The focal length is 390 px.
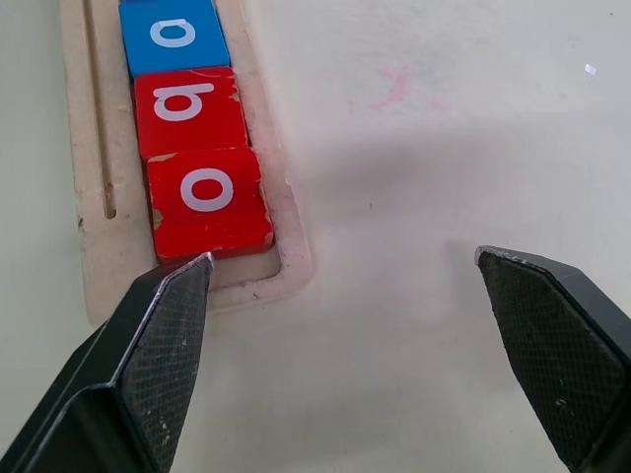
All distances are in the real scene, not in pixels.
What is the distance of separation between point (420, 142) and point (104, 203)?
0.327ft

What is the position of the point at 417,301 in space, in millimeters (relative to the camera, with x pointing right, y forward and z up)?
(29, 108, -18)

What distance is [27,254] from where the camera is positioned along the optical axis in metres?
0.10

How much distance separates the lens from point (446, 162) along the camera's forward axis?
12.8 centimetres

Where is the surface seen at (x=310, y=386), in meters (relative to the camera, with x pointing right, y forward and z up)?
(0.000, 0.098, -0.038)

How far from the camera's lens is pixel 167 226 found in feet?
0.34

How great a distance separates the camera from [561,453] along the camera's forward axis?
2.79 inches

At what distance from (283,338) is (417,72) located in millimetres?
108

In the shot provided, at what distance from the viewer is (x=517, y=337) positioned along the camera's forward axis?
0.278ft

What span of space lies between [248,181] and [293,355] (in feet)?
0.16

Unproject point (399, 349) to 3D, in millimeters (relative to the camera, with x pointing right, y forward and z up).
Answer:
(23, 102, -30)

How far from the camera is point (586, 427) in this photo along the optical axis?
6.4 centimetres

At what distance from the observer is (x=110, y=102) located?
118 millimetres

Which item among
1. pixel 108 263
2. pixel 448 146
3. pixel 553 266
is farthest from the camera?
pixel 448 146

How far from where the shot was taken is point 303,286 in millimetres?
105

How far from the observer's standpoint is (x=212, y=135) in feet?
0.38

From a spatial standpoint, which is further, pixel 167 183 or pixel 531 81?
pixel 531 81

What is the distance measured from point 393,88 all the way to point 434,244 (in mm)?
61

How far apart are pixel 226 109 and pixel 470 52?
101 millimetres

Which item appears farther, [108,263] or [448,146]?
[448,146]

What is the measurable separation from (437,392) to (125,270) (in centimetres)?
8.6

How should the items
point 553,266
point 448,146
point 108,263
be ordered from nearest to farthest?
point 553,266 → point 108,263 → point 448,146

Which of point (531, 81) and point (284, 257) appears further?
point (531, 81)
